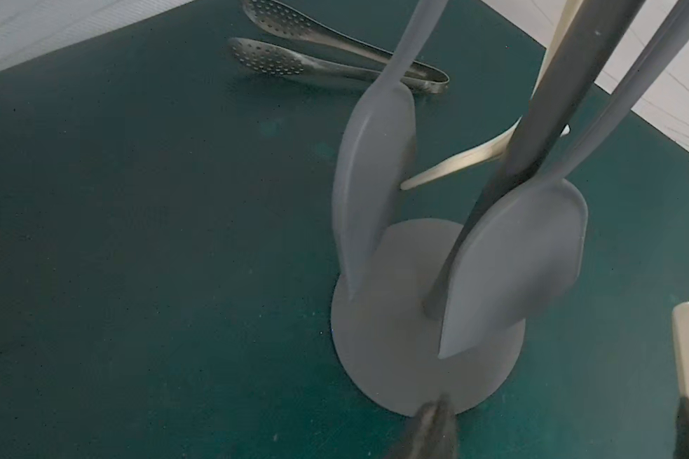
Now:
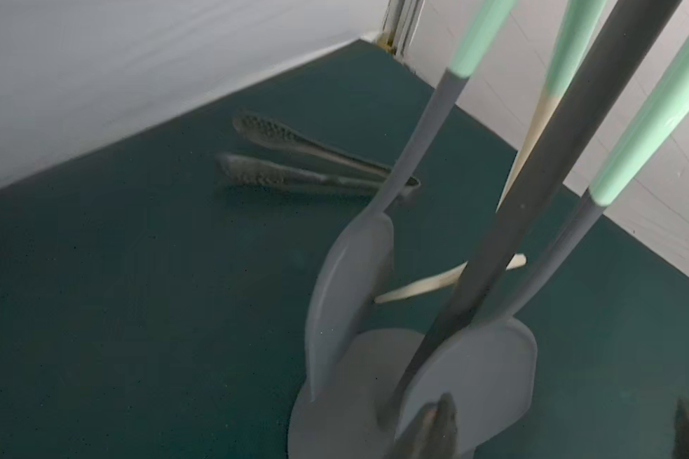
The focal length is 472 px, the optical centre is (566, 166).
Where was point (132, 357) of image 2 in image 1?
[157, 243]
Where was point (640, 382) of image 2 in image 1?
[688, 287]
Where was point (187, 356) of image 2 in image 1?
[215, 244]
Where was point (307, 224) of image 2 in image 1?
[332, 117]
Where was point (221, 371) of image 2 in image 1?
[252, 260]
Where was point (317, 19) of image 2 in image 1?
out of view
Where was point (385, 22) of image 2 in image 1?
out of view
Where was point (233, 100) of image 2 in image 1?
out of view
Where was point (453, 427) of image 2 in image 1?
on the gripper
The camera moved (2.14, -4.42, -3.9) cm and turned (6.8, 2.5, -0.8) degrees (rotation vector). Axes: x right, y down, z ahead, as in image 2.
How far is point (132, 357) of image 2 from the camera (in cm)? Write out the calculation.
Same point in image 1: (157, 243)
Lens distortion: small, but non-square pixels can throw off triangulation
Depth by eye ≈ 31.3 cm
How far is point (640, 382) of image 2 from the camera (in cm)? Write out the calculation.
Same point in image 1: (688, 287)
Lens distortion: small, but non-square pixels can throw off triangulation
Depth by eye ≈ 49.3 cm
